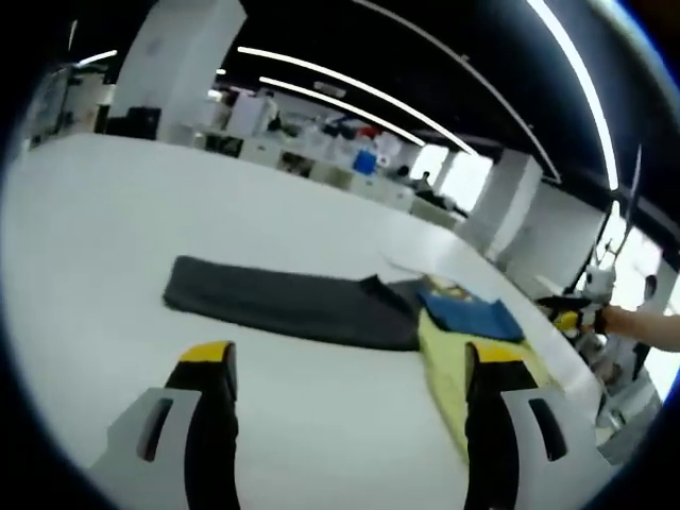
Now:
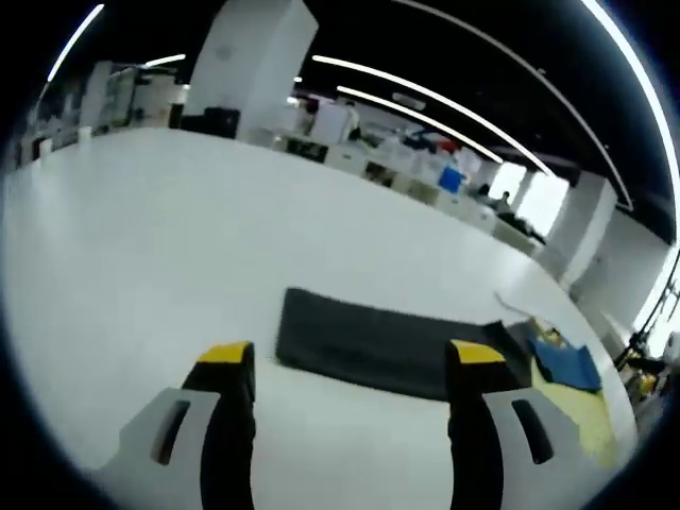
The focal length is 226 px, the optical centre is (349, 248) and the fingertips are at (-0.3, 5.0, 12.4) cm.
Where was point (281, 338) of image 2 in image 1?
[169, 290]
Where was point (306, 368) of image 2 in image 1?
[186, 310]
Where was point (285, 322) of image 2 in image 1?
[173, 279]
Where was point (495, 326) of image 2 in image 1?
[372, 281]
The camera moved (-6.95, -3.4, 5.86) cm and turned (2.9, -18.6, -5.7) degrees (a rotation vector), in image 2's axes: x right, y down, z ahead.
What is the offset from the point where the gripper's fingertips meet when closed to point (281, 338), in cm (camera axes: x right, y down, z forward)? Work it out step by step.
Same point in image 1: (169, 290)
Lens distortion: noticeable, but triangulation still works here
With the camera's turn undone = (169, 290) rotated by (-2.9, 18.6, 5.7) degrees = (263, 282)
Parallax in y = 282 - 338 = -56 px
Pixels from centre = 282 - 248 = 34 px
Depth = (focal length * move down - pixels from centre * move ahead) / parallax = (226 * (-3.4) - 34 * 5.86) / (-56) = (-768.4 - 199.24) / (-56) = -967.64 / (-56) = 17.3 cm
Right of the camera: about -5.6 cm
Down from the camera: about 7.5 cm
From the fingertips = (right, down, depth) - fingertips = (-5.6, 7.5, 17.3) - (-0.3, 5.0, 12.4) = (-5.3, 2.5, 4.9) cm
Would closing now pinch that exact spot? no
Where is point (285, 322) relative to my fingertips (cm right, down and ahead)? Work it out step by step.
Same point in image 1: (173, 279)
Lens distortion: noticeable, but triangulation still works here
With the camera's turn undone = (173, 279) rotated by (-2.9, 18.6, 5.7) degrees = (267, 273)
Parallax in y = 273 - 322 = -49 px
Pixels from centre = 273 - 248 = 25 px
Depth = (focal length * move down - pixels from centre * move ahead) / parallax = (226 * (-3.4) - 25 * 5.86) / (-49) = (-768.4 - 146.5) / (-49) = -914.9 / (-49) = 18.7 cm
Right of the camera: about -5.7 cm
Down from the camera: about 6.6 cm
From the fingertips = (right, down, depth) - fingertips = (-5.7, 6.6, 18.7) - (-0.3, 5.0, 12.4) = (-5.4, 1.6, 6.3) cm
Would closing now pinch that exact spot? no
